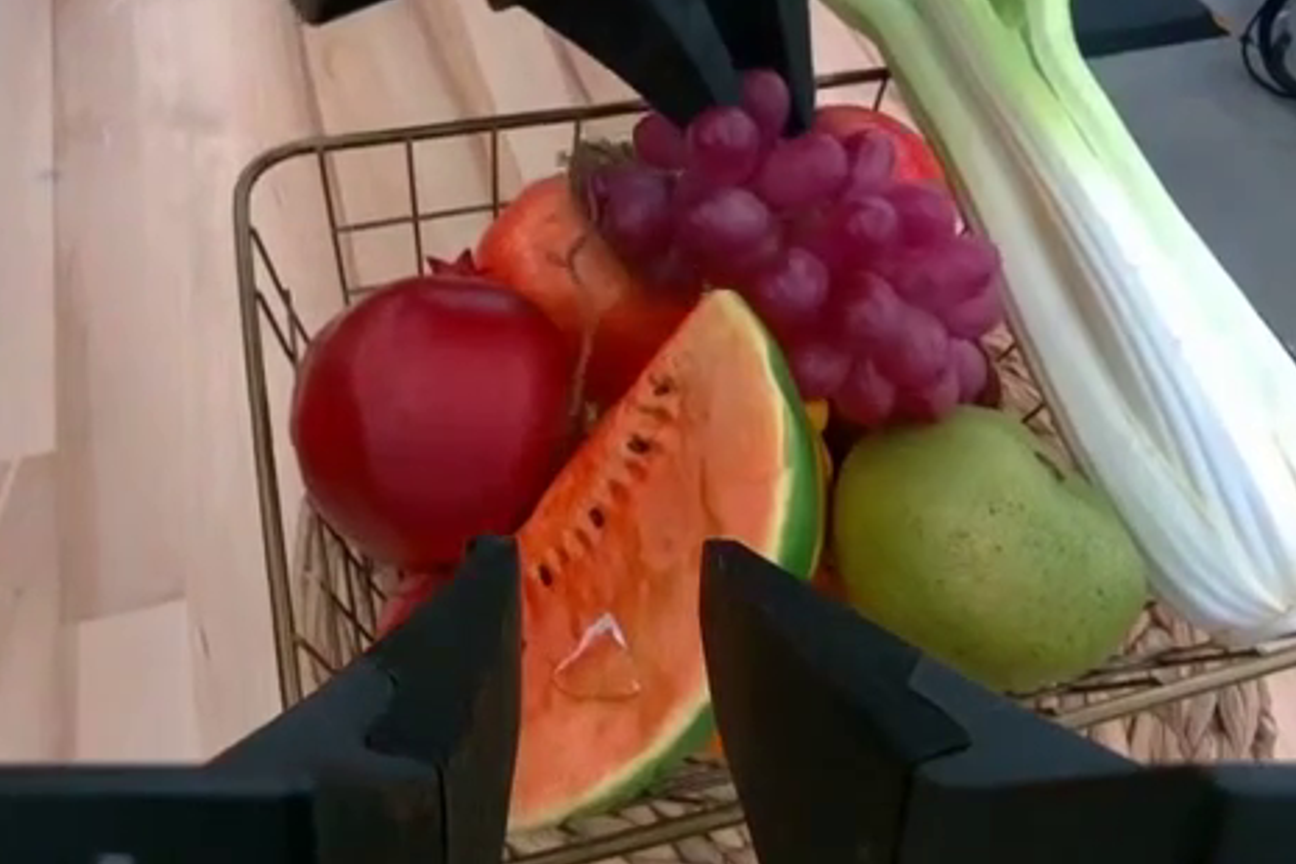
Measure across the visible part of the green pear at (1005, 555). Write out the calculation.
True size ≈ 8.1 cm
Edge pixels: (845, 457), (1130, 631)
Size in pixels = sqrt((1130 - 845)^2 + (631 - 457)^2) = 334 px
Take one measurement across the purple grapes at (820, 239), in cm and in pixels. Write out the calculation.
True size ≈ 10.7 cm
Edge pixels: (646, 118), (982, 352)
Size in pixels = sqrt((982 - 646)^2 + (352 - 118)^2) = 409 px
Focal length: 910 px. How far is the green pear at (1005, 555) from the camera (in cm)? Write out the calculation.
Depth = focal length * true size / size in pixels = 910 * 8.1 / 334 = 22.1 cm
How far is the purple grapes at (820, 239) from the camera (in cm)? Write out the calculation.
Depth = focal length * true size / size in pixels = 910 * 10.7 / 409 = 23.8 cm
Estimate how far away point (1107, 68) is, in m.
1.849
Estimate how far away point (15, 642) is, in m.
0.335
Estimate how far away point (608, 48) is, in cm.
23.5
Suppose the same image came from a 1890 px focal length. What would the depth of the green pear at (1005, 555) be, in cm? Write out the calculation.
Depth = focal length * true size / size in pixels = 1890 * 8.1 / 334 = 45.8 cm
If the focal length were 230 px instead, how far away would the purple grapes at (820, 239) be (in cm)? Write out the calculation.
Depth = focal length * true size / size in pixels = 230 * 10.7 / 409 = 6.0 cm
